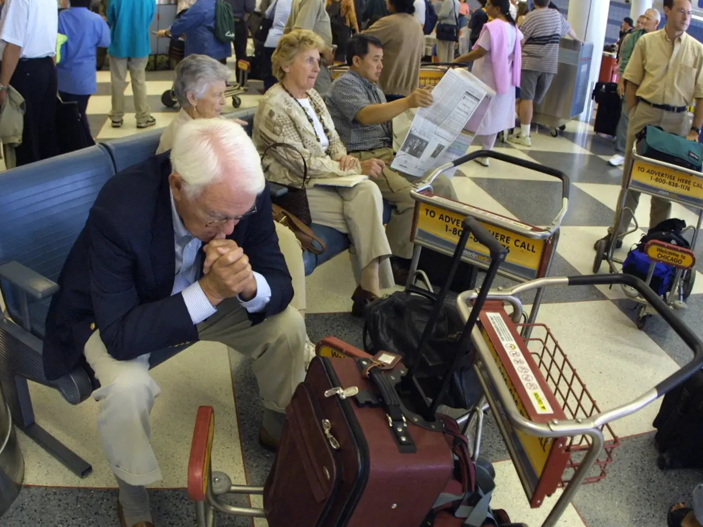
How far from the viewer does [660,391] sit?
1.26 metres

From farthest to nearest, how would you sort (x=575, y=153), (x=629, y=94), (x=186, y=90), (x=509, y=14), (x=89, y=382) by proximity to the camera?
(x=575, y=153) → (x=509, y=14) → (x=629, y=94) → (x=186, y=90) → (x=89, y=382)

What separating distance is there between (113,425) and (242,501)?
21.0 inches

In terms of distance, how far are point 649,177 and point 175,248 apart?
273 centimetres

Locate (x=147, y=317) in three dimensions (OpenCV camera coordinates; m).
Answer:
(-0.53, 0.14, 1.67)

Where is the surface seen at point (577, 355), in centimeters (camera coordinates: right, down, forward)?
(103, 42, 295)

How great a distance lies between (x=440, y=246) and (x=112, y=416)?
4.53 feet

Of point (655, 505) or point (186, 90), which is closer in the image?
point (655, 505)

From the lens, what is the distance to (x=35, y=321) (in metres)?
2.05

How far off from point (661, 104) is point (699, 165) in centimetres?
74

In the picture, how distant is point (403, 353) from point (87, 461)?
109 centimetres

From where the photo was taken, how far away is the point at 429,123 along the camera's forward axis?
2796mm

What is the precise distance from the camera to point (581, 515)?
6.87ft

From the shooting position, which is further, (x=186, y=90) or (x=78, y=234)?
(x=186, y=90)

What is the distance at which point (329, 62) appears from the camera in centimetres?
580

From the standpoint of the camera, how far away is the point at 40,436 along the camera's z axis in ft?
7.04

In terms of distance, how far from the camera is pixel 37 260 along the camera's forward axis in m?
2.08

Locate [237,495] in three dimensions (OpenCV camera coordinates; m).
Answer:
(-0.35, 0.72, 2.01)

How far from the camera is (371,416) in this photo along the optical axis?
1.41 metres

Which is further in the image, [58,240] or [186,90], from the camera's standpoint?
[186,90]

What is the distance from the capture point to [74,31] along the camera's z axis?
15.8ft

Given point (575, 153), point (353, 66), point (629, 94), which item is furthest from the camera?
point (575, 153)

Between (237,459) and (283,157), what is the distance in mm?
1297
